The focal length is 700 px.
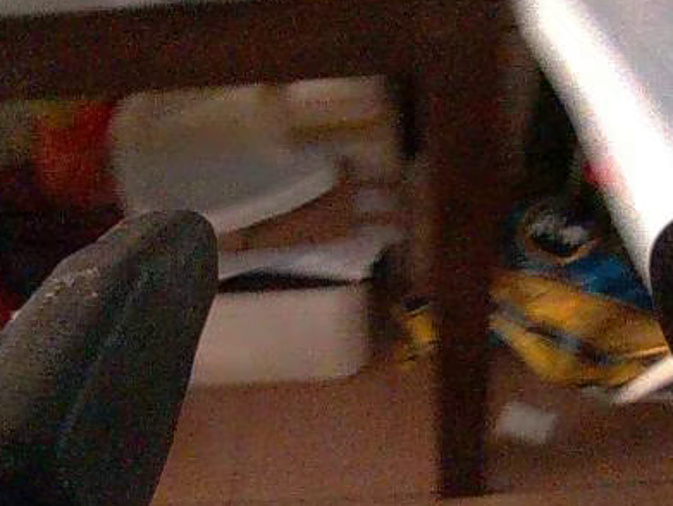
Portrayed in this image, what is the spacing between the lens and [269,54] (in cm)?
49.2

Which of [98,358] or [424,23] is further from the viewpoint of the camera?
[424,23]

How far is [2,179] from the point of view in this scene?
1148mm

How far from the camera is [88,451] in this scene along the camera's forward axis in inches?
2.66

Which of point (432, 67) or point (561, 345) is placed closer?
point (432, 67)

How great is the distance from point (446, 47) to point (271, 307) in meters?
0.545

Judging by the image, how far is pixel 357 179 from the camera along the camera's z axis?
1011mm

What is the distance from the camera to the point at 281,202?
0.959 metres

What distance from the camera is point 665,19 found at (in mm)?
318

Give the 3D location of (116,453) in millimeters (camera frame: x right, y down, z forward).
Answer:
(-22, 20, 73)

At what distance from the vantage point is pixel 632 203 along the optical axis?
0.779 ft

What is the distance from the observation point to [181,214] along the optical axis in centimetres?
9.5

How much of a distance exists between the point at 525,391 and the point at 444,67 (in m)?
0.653

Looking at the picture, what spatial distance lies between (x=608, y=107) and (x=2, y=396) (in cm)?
25.6

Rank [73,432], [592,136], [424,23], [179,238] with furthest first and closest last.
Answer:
1. [424,23]
2. [592,136]
3. [179,238]
4. [73,432]

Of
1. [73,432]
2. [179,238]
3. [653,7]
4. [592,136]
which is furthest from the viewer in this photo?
[653,7]

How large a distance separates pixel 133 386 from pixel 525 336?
2.803 feet

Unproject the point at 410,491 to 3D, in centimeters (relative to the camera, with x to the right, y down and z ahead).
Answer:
(10.0, 30.9, 92.7)

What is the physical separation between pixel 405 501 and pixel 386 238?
0.341m

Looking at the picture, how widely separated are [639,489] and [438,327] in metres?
0.410

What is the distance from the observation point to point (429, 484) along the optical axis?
929 millimetres

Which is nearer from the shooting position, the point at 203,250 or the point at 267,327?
the point at 203,250

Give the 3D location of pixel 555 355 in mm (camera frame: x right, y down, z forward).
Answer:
(273, 126, 856)
